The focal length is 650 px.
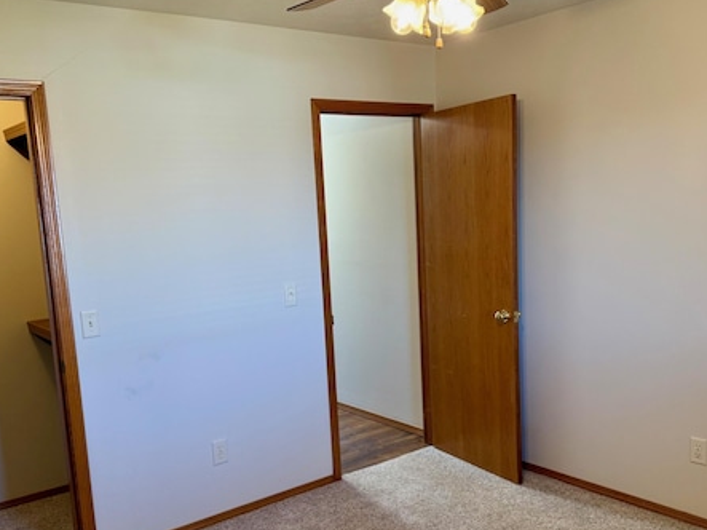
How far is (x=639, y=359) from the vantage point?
301 centimetres

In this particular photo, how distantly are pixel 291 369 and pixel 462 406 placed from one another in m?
1.03

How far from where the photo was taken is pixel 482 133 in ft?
11.0

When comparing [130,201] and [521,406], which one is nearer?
[130,201]

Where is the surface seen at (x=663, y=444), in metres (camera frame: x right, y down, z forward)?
(1.42, 0.83, 2.95)

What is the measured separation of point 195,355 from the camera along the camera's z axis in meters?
3.00

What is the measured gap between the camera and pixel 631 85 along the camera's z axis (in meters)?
2.95

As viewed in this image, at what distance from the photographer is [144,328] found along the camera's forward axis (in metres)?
2.85

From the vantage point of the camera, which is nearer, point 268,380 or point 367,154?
point 268,380

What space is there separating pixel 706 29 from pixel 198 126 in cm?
216

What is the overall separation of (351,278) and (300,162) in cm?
144

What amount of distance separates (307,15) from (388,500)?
2.36 metres

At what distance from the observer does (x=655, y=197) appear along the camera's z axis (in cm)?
290

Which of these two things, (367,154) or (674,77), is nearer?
(674,77)

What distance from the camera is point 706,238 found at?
2.74 metres

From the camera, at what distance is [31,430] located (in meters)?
3.44

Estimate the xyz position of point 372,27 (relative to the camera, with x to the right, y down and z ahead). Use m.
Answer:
(0.09, -1.16, 3.29)

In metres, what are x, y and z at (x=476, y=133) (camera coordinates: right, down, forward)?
(0.63, -0.67, 3.38)

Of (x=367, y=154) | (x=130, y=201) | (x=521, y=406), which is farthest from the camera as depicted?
(x=367, y=154)

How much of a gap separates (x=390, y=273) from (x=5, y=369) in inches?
91.2

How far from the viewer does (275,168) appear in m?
3.22

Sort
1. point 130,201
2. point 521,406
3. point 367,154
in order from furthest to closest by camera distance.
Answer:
point 367,154
point 521,406
point 130,201

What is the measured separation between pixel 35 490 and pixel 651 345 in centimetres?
327
